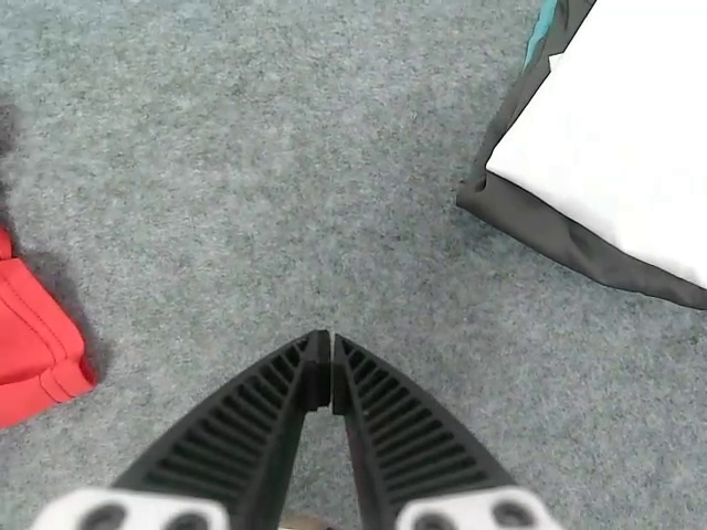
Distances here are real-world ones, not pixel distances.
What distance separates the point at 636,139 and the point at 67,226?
1.008ft

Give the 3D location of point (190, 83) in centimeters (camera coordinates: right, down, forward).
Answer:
(-10.5, -11.1, 30.4)

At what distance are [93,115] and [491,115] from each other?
0.241m

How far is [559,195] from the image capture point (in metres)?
0.264

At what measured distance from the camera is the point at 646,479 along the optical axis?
267mm

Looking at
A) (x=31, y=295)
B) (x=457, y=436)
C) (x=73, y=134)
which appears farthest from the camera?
(x=73, y=134)

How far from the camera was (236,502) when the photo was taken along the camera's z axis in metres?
0.079

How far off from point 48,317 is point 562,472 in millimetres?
279

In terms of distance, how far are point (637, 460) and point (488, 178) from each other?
0.566 ft

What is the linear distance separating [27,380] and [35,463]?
0.041 m

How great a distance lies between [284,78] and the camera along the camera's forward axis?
0.311 meters

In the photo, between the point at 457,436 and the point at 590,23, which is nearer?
the point at 457,436

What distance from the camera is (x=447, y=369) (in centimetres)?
27.2

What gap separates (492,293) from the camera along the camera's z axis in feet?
0.938

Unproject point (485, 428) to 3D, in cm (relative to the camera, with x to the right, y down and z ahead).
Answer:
(6.5, 8.7, 26.6)

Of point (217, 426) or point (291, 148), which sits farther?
point (291, 148)

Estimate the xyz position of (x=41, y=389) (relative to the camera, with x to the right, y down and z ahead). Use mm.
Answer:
(-156, 60, 242)

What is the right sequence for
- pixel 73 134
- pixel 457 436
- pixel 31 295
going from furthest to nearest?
pixel 73 134
pixel 31 295
pixel 457 436

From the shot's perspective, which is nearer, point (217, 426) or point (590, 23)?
point (217, 426)

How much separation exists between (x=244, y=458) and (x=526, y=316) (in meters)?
0.227

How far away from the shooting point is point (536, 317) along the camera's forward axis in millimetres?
285

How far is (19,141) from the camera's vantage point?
0.933ft

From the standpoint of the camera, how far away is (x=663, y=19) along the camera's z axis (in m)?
0.275
